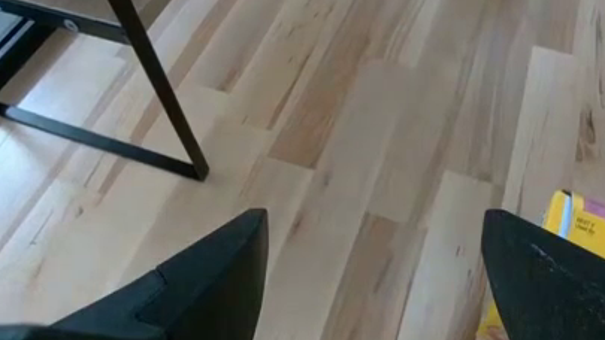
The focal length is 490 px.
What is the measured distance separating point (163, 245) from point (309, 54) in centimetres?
19.6

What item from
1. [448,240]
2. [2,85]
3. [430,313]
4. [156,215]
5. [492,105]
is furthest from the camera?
[2,85]

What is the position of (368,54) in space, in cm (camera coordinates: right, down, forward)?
(5.7, -9.9, 40.7)

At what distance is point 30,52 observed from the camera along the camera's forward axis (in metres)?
0.433

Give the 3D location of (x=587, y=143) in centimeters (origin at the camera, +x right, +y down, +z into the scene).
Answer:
(21.5, -1.9, 34.7)

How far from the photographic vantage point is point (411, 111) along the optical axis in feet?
1.229

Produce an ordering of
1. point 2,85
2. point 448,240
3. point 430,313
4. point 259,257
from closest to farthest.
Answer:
point 259,257 → point 430,313 → point 448,240 → point 2,85

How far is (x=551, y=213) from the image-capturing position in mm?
195

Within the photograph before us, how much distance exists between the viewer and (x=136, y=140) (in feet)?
1.246

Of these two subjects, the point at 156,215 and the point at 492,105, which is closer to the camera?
the point at 156,215

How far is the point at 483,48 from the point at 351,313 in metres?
0.251

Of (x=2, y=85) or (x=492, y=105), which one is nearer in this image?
(x=492, y=105)

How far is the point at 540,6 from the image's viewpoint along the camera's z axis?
42.1cm

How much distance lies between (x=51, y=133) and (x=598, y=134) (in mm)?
422

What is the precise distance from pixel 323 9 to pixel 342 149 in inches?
6.07

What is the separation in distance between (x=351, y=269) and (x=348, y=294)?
0.017 meters

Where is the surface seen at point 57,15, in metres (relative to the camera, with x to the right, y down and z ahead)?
(-0.120, -0.076, 0.243)

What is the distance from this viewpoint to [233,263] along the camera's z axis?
0.082 meters

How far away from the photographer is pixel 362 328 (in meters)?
0.296

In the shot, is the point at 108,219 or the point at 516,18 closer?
the point at 108,219

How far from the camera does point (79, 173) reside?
369 millimetres

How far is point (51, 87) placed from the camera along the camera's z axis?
0.414 meters

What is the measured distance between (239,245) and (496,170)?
29.8 centimetres
